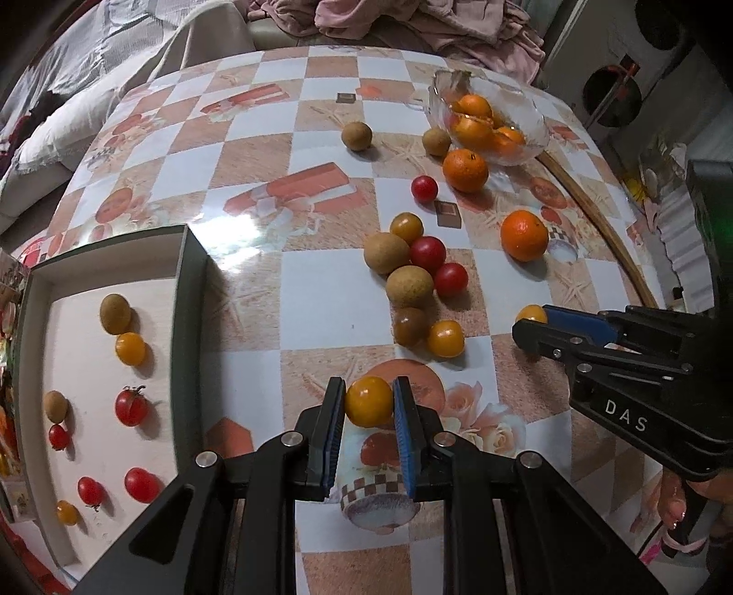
Which sits further from the lens, the spot at pixel (331,413) or the dark box @ (186,284)? The dark box @ (186,284)
Which lies at the greater depth: the yellow cherry tomato @ (369,401) or the spot at pixel (305,341)? The spot at pixel (305,341)
What depth would a depth sensor at the camera report for the spot at pixel (481,413) in centimeters? 15.6 centimetres
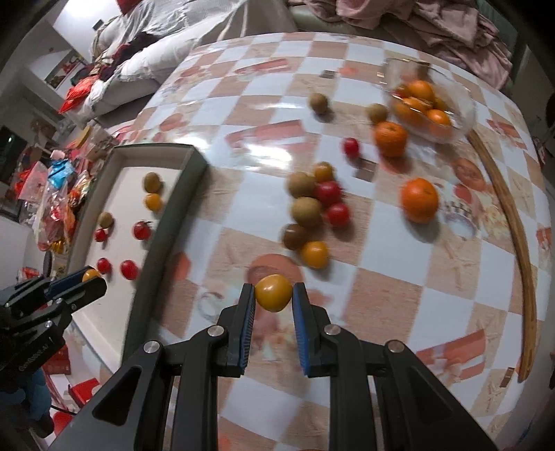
Which sits further from the lens, the tray @ (194,166) or the spot at pixel (337,280)? The tray @ (194,166)
Which lies at the greater depth: the spot at pixel (449,198) or the spot at pixel (239,350)? The spot at pixel (449,198)
What depth would a depth sensor at the camera report for the spot at pixel (182,325) in centimeters? 18.9 centimetres
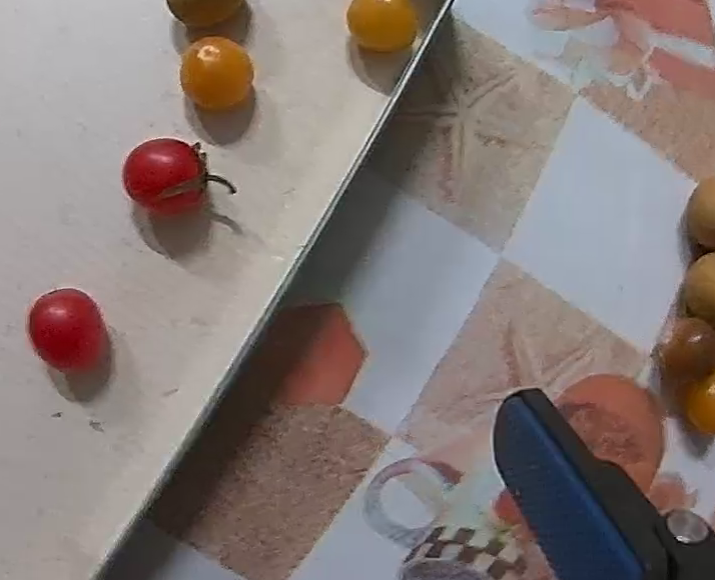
What depth would a depth sensor at the camera report for the spot at pixel (280,530) in centimeters? 17.7 centimetres
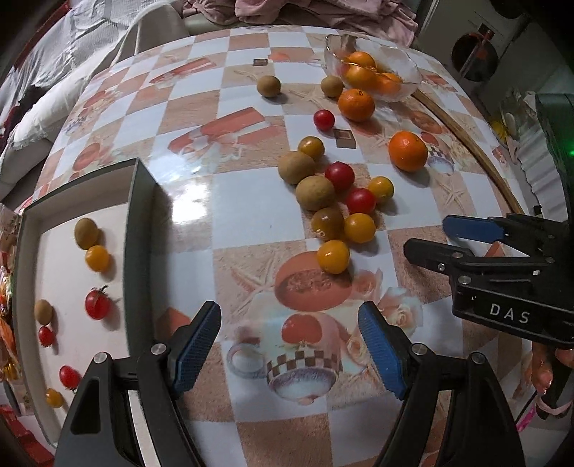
What depth would a depth sensor at the camera report for the grey tray @ (138,223) in centimeters? 13.0 centimetres
